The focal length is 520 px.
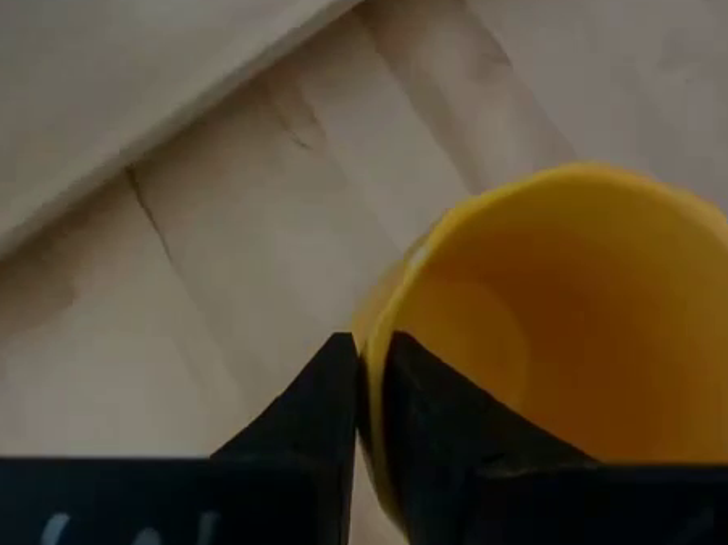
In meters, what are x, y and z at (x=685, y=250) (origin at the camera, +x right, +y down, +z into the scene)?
(0.068, -0.005, 0.115)

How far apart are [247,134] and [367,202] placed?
67 mm

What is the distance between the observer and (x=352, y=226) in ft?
0.789

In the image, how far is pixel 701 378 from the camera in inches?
4.58

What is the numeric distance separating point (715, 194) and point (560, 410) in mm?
157

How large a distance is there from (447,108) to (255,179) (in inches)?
3.81

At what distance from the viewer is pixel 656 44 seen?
0.254 meters

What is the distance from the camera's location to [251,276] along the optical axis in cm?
23.7

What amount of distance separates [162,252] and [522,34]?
0.659 ft

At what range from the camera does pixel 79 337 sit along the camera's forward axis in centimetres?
23.3

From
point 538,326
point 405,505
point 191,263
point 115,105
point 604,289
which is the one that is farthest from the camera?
point 191,263

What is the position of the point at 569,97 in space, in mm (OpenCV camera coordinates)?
(95, -82, 250)

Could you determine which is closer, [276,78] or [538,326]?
[538,326]

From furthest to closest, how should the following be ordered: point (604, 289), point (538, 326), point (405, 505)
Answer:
point (538, 326) > point (604, 289) > point (405, 505)

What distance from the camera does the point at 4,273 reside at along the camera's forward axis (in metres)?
0.238

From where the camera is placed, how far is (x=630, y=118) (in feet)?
0.813

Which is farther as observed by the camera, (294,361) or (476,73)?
(476,73)

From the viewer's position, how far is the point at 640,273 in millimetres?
125

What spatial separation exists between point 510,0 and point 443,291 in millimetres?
179

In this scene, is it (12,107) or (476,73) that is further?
(476,73)

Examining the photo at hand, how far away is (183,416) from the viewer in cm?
22.7

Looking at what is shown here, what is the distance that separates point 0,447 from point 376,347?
0.223 metres

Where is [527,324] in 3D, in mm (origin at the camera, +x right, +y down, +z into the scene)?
(47, 15, 157)
